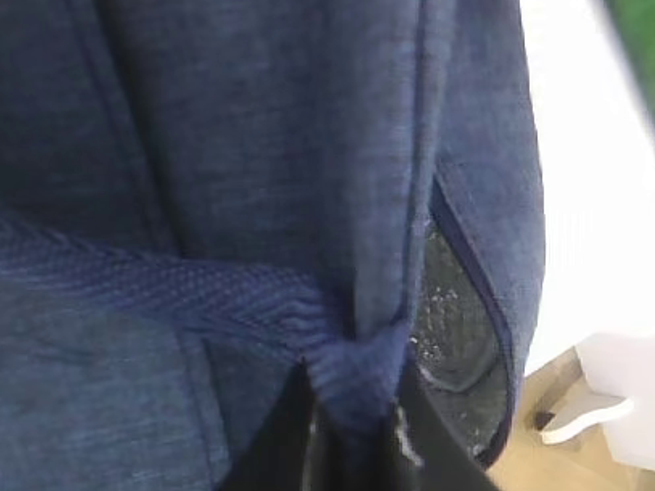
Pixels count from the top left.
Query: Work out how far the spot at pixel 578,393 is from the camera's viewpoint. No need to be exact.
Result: 156 cm
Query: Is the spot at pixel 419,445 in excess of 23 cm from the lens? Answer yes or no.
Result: no
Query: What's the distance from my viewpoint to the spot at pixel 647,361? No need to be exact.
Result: 141 cm
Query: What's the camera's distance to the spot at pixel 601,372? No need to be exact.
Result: 151 cm
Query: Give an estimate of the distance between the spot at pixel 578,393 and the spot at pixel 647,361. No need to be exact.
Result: 19 cm
